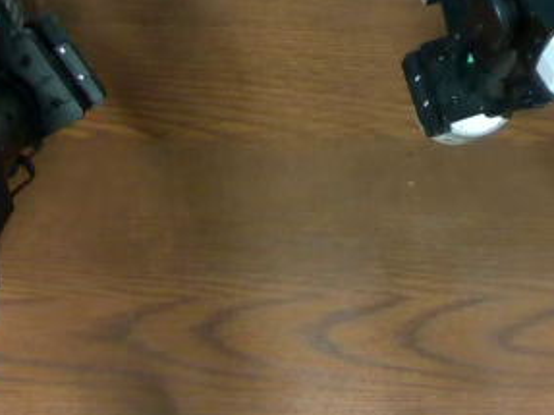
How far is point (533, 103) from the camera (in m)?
0.68
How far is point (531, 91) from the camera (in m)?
0.67
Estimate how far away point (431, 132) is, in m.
0.69
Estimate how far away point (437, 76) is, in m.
0.67
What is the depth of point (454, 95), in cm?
66.5
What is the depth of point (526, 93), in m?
0.67
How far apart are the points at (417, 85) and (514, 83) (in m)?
0.09
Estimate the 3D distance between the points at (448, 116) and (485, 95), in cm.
3.1
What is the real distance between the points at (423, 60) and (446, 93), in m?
0.03
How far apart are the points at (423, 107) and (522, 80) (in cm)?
8.9
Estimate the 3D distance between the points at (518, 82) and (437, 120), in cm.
8.5
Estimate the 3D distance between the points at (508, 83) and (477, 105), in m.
0.04
